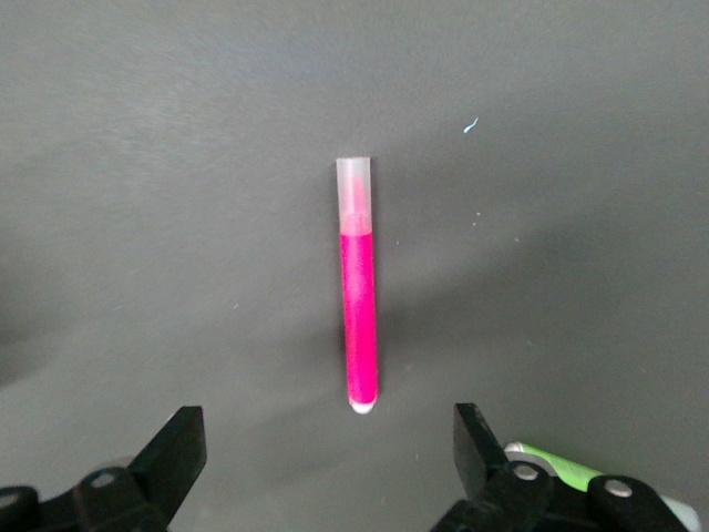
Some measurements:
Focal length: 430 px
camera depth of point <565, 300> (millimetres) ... 233
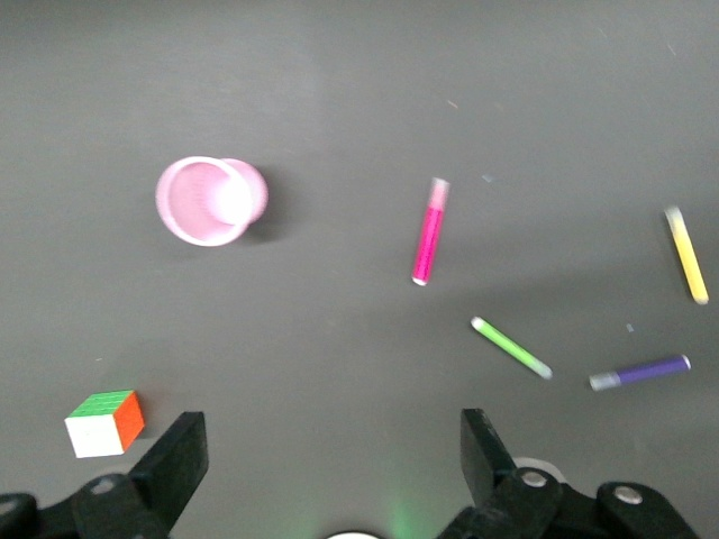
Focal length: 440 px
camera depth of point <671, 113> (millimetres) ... 511
